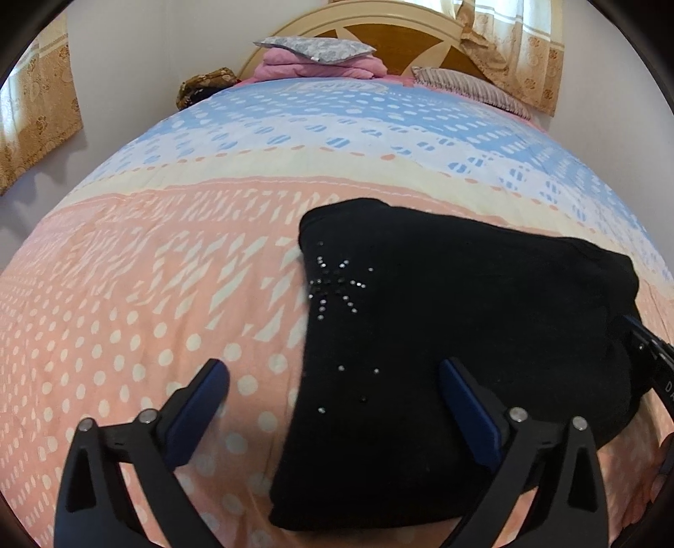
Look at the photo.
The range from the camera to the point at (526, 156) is 35.2 cm.
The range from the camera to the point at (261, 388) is 11.0 cm.
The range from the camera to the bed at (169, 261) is 15.8 cm.
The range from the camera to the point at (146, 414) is 6.1 cm.
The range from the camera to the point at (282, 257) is 16.0 cm.
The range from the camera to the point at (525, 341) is 10.5 cm.
